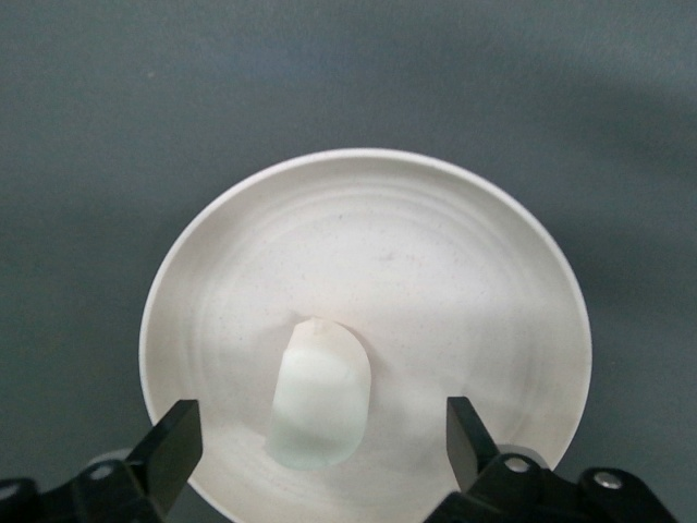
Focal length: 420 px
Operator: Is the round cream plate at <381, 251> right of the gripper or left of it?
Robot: right
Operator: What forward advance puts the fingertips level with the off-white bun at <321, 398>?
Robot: 2.4 centimeters
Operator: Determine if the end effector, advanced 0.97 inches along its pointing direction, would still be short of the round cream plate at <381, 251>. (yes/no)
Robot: yes
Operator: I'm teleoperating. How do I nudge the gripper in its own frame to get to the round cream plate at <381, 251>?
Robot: 2.4 centimeters right, 6.6 centimeters up and 3.7 centimeters forward
